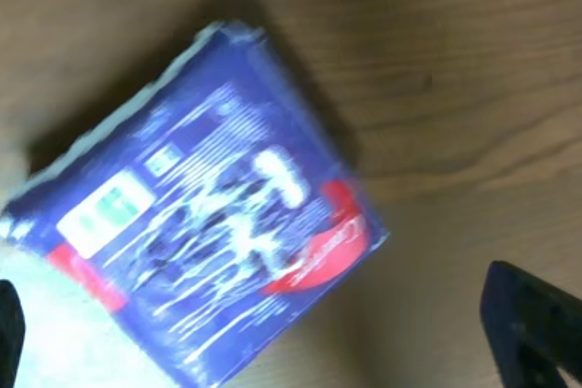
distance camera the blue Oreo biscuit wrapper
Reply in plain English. 19.7 cm, roughly.
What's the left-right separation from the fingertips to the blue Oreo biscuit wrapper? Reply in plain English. I'd say 1.7 cm to the left.
